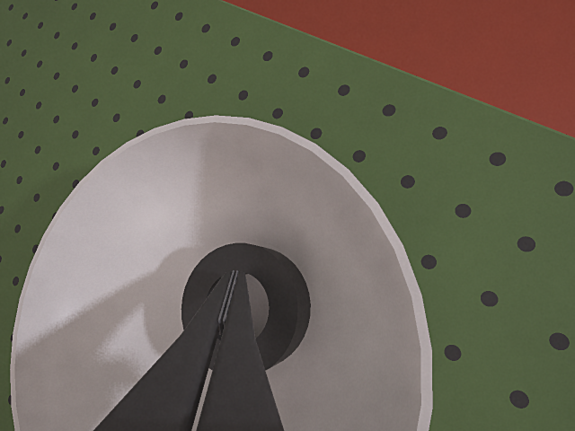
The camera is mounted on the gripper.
From where the picture was taken, the point at (32, 279) is about 16.5 centimeters away.
The bowl near (151, 249) is at a depth of 19.1 centimeters.
The point at (358, 127) has a depth from the camera of 17.6 centimeters.
From where the picture was taken, the point at (138, 240) is about 18.8 centimeters away.
